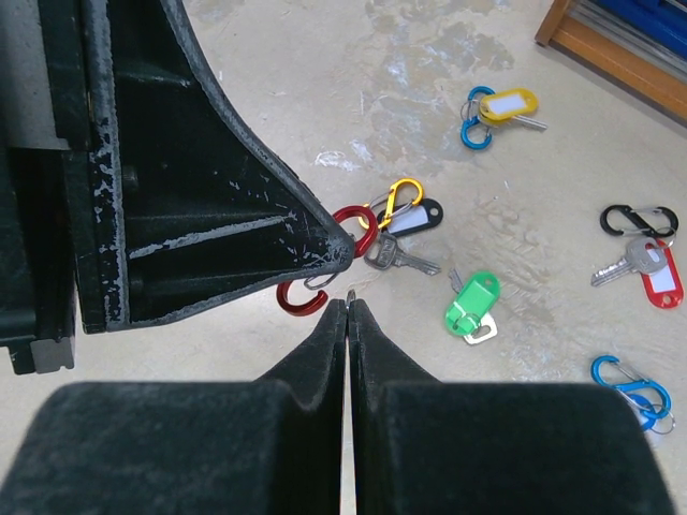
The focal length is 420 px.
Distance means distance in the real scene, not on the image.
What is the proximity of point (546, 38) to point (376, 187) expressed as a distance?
0.17 metres

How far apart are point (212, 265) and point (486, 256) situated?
216 mm

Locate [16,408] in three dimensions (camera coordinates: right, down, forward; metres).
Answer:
(-0.228, 0.099, 0.284)

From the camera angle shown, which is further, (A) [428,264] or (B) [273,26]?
(B) [273,26]

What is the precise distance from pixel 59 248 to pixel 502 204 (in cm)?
27.3

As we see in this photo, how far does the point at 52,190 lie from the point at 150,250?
24 millimetres

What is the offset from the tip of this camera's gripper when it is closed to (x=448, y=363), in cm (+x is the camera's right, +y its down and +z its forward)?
(6.6, 5.1, 13.0)

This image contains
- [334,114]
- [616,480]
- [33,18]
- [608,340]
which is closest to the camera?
[616,480]

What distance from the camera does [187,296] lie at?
119 millimetres

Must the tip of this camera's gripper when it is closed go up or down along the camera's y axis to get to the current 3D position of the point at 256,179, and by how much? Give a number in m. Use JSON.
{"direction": "up", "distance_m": 0.039}

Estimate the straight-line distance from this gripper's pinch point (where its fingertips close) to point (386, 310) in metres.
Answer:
0.14

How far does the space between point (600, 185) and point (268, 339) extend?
259 mm

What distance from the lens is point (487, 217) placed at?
0.30m

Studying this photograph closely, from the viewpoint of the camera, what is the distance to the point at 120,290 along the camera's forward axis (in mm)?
99

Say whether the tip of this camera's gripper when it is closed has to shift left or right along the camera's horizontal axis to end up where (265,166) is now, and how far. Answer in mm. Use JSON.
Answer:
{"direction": "left", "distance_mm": 22}

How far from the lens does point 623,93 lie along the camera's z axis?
0.31 meters

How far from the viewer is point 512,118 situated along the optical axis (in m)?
0.31

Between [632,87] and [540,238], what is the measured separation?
0.464 ft

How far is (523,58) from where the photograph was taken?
0.32 meters

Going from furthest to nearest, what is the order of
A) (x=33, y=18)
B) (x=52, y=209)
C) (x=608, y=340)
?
1. (x=608, y=340)
2. (x=52, y=209)
3. (x=33, y=18)

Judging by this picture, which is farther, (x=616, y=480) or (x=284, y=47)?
(x=284, y=47)

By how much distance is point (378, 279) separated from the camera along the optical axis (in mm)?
293

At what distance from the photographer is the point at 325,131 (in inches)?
12.46

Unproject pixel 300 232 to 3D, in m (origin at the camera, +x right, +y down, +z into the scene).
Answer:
(-0.016, -0.010, 0.136)

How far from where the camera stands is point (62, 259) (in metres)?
0.10

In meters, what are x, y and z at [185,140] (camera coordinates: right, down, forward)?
(-0.040, -0.030, 0.102)

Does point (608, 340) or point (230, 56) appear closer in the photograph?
point (608, 340)
